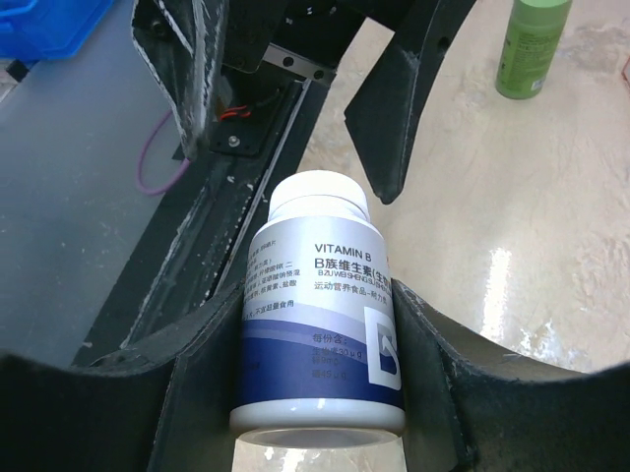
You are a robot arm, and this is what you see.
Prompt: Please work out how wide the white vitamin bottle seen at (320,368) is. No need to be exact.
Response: About 44 millimetres.

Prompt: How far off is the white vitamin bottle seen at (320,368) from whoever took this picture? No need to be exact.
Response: About 95 millimetres.

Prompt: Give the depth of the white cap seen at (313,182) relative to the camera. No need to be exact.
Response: About 136 millimetres.

